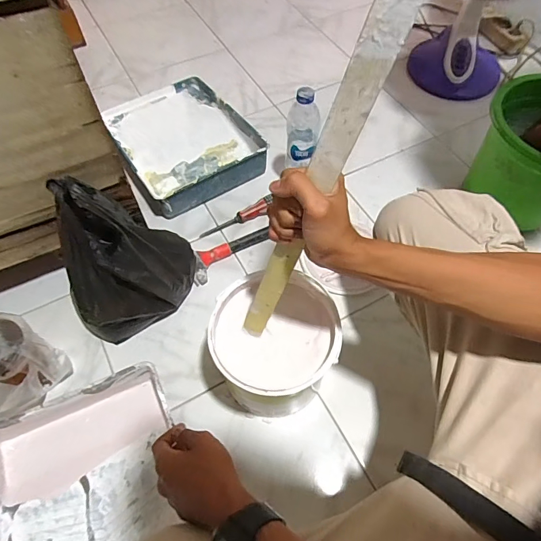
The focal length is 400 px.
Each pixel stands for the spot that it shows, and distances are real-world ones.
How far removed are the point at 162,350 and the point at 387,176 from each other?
25.52 inches

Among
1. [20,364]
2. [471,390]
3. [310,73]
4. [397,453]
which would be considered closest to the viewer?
[471,390]

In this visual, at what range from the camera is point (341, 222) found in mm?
389

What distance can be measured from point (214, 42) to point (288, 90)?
0.341 metres

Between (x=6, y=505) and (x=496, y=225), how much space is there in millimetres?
800

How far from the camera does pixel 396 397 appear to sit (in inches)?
26.96

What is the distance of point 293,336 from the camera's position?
1.925 feet

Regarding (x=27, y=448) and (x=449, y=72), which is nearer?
(x=27, y=448)

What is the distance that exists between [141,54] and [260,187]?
2.238 ft

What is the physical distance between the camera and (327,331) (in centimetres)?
58.2

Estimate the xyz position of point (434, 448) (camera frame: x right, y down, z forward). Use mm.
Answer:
(167, 181, 407)

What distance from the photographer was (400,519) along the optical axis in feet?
1.192

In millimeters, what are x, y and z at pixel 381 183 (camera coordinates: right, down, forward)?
(263, -205, 948)

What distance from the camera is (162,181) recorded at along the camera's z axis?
0.912 metres

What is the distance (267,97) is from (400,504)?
1.021m

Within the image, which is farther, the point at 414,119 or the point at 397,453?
the point at 414,119

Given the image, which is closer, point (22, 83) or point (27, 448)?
point (22, 83)

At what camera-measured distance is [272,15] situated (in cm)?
133.6

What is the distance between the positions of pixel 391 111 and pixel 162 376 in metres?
0.859

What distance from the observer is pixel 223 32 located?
126.9 centimetres

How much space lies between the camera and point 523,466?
14.16 inches

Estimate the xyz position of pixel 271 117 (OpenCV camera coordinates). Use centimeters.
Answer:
(0.4, -40.1, 104.6)

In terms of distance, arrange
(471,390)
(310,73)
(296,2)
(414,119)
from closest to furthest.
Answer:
(471,390), (414,119), (310,73), (296,2)
